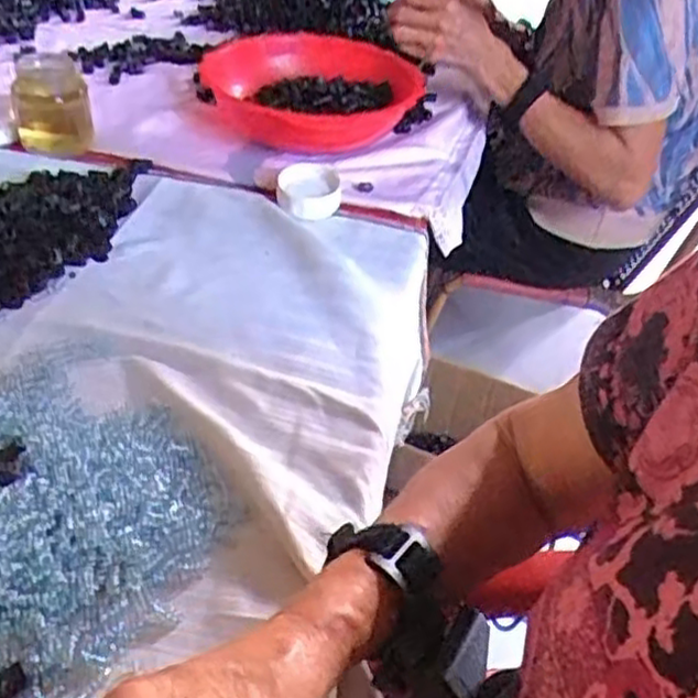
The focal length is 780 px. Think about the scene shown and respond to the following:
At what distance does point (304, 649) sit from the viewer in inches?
11.44

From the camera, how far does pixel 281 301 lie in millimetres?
654

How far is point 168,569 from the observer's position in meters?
0.438

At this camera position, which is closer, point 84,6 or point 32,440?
point 32,440

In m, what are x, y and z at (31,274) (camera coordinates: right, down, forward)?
(-0.259, -0.060, 0.630)

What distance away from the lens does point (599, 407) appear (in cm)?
35.3

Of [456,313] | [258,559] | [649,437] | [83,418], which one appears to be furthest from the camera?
[456,313]

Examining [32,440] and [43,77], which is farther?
[43,77]

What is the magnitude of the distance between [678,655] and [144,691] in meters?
0.169

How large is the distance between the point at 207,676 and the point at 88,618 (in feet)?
0.536

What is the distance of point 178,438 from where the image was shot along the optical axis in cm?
51.4

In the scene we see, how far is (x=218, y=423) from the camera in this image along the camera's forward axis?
531 mm

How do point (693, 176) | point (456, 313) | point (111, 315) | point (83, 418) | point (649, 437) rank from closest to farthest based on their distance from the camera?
point (649, 437) < point (83, 418) < point (111, 315) < point (693, 176) < point (456, 313)

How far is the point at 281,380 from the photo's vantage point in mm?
579

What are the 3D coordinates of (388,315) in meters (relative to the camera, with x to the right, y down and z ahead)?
(0.034, -0.029, 0.673)

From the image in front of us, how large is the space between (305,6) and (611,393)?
1.114 metres

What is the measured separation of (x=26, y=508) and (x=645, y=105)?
78.5cm

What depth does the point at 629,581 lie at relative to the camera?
0.262m

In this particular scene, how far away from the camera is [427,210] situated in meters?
0.808

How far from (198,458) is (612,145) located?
2.252 feet

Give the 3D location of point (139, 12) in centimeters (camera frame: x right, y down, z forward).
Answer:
(-32.1, -51.3, 119.1)

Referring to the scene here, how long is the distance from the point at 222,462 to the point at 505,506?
194mm
